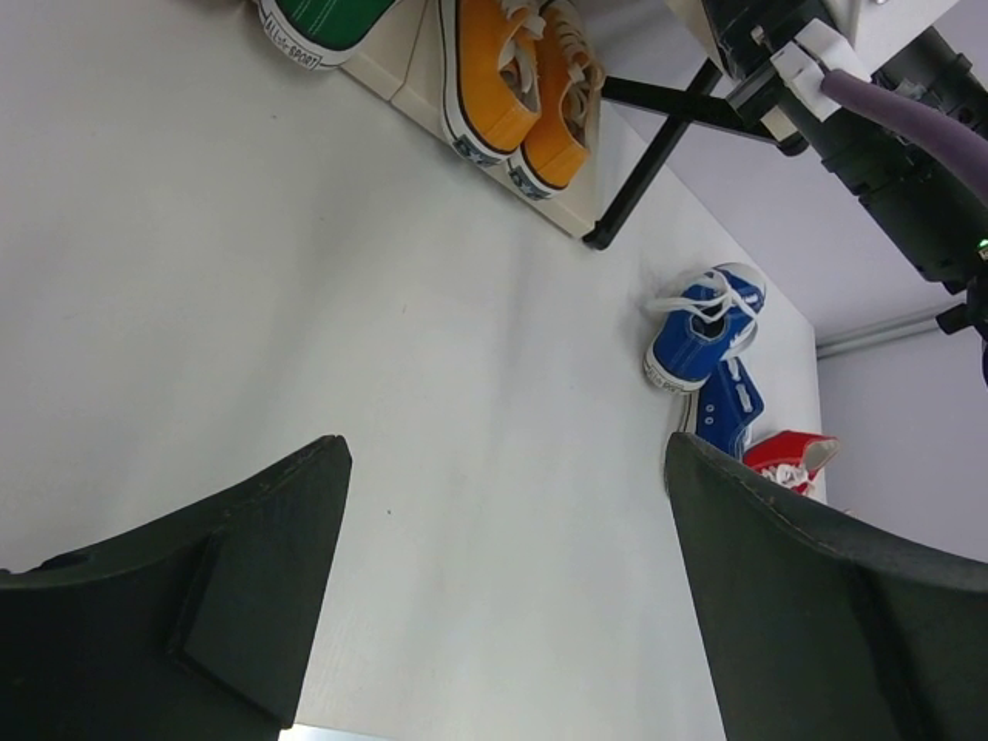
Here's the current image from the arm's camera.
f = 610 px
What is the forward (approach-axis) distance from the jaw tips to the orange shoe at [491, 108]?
Depth-wise, along the approach, the orange shoe at [491, 108] lies in front of the fingers by 363 mm.

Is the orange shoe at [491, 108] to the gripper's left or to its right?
To grasp the orange shoe at [491, 108], the jaws have to slide left.

